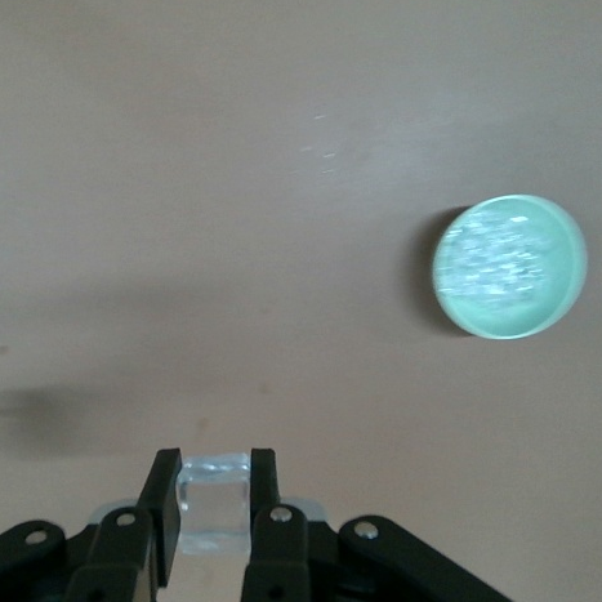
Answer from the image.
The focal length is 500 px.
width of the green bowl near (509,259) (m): 0.137
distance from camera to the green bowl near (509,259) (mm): 489
